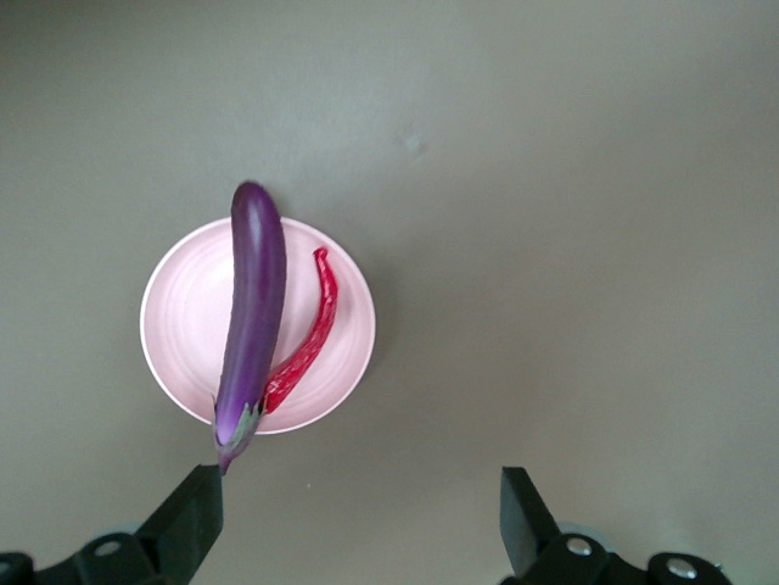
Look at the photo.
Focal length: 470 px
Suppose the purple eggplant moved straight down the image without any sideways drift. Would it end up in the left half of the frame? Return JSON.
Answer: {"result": "yes"}
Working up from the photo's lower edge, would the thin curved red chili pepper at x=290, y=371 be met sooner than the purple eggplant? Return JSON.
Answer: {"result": "yes"}
